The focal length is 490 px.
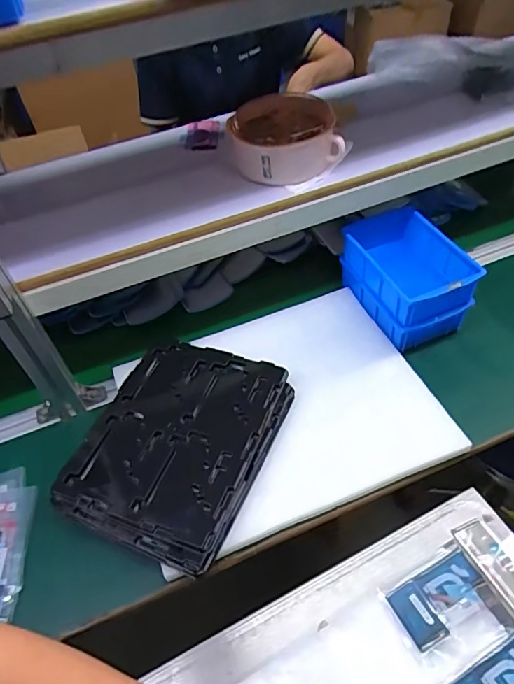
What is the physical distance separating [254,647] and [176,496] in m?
0.262

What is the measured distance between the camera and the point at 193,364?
0.723 meters

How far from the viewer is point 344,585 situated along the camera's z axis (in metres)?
0.588

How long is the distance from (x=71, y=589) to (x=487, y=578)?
18.74 inches

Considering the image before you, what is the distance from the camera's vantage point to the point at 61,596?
22.56 inches

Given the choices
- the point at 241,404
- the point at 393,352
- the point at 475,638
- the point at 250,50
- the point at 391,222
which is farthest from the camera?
the point at 250,50

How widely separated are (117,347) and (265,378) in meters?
0.325

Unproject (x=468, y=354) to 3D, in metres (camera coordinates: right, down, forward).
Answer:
(0.340, 0.020, 0.789)

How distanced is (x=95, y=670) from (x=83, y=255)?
0.450m

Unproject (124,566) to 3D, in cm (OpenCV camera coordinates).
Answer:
(-15.6, 26.4, 57.6)

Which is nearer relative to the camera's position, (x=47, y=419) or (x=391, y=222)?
(x=47, y=419)

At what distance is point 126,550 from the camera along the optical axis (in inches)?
22.74

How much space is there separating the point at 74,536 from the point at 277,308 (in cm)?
44.9

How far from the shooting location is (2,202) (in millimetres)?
717

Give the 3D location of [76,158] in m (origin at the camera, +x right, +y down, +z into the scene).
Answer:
(-0.287, -0.292, 0.780)

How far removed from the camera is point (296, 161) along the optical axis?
2.198 feet

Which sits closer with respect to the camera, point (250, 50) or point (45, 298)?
point (45, 298)

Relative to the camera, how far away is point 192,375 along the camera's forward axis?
0.722 m

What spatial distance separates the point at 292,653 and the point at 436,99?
2.632ft

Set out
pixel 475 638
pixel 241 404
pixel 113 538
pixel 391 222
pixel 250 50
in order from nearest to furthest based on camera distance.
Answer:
pixel 475 638 → pixel 113 538 → pixel 241 404 → pixel 391 222 → pixel 250 50

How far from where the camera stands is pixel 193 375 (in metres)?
0.723

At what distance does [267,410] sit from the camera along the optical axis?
0.654 meters

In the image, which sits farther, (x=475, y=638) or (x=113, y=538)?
(x=113, y=538)
